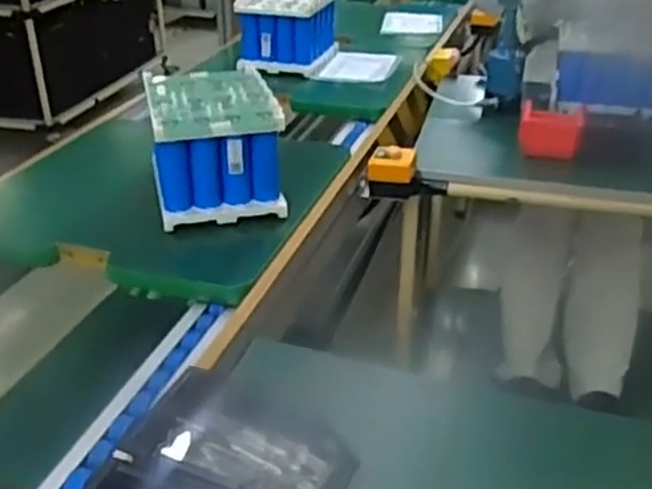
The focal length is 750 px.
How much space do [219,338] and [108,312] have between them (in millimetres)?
693

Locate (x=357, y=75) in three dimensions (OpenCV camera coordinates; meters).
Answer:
(0.069, -0.369, 1.639)

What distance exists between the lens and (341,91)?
160.8cm

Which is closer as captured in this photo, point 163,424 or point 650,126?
point 163,424

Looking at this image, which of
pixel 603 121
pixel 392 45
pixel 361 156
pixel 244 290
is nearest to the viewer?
pixel 244 290

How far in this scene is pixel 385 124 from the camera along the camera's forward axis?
1.386m

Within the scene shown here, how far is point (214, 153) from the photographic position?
39.86 inches

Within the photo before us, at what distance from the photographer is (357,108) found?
156.0 centimetres

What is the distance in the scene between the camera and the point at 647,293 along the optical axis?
7.023ft

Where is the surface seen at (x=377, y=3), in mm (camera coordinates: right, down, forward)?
(178, -831, 2592)

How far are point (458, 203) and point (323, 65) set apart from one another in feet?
3.849

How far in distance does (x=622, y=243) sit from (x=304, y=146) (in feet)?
2.580

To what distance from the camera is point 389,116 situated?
1.409 meters

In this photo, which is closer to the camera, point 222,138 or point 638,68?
point 222,138

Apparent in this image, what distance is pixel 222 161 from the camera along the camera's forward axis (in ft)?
3.356

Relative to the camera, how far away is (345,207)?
1231mm

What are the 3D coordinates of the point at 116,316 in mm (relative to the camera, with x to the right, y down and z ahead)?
(-414, 143, 1477)

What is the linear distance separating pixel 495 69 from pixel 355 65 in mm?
310

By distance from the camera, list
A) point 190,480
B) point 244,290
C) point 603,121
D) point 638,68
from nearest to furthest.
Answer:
point 190,480 → point 244,290 → point 603,121 → point 638,68

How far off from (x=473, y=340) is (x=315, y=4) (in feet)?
2.903

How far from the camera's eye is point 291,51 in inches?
63.60

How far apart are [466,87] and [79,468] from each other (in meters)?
1.334
